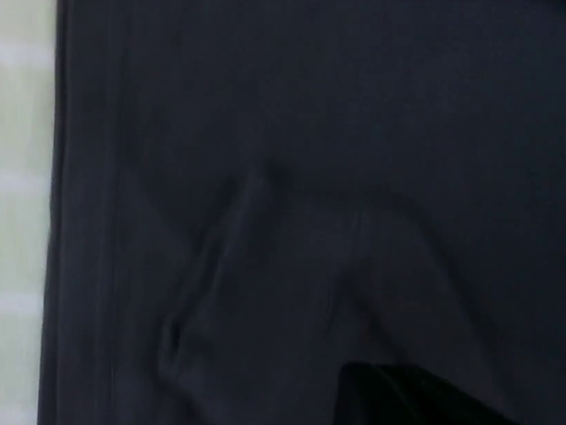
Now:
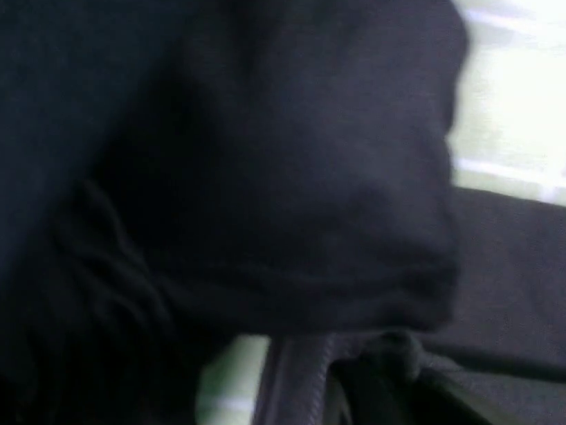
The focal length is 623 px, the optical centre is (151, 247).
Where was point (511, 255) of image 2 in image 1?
out of view
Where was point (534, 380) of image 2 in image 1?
out of view
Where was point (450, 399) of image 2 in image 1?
on the gripper
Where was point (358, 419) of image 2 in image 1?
on the gripper
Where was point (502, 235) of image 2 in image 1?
out of view
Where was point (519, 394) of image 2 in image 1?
out of view
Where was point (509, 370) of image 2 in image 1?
out of view
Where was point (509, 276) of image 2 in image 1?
out of view
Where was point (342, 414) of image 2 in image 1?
on the gripper
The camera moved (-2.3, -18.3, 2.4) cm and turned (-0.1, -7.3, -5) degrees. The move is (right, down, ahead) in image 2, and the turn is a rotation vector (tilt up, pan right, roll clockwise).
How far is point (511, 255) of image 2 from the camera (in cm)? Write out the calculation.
Match in image 1: out of view, so can't triangulate
Depth by eye ~ 18.3 cm
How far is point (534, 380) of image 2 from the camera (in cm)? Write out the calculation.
Match in image 1: out of view, so can't triangulate
Depth by eye ~ 18.5 cm
